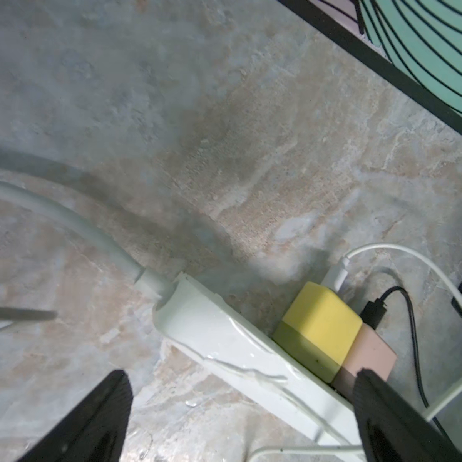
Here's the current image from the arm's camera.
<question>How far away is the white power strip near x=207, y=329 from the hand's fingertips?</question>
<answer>3 centimetres.</answer>
